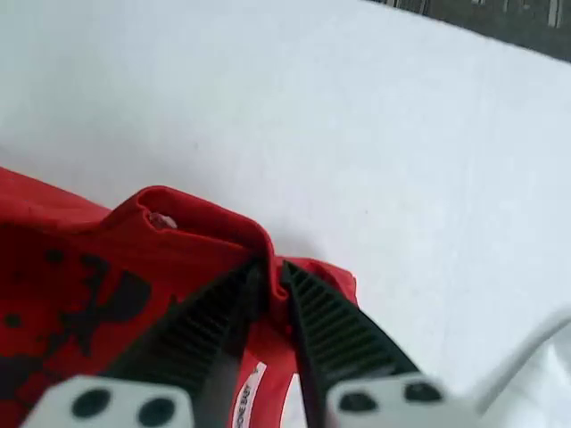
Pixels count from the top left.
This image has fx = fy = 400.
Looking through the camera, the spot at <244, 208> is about 262 mm away.
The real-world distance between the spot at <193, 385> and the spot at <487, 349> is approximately 237 mm.
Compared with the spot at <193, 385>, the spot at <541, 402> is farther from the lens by 162 mm.
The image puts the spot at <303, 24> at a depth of 291 mm.
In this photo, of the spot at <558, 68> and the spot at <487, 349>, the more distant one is the spot at <558, 68>.
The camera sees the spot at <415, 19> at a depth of 300 mm.
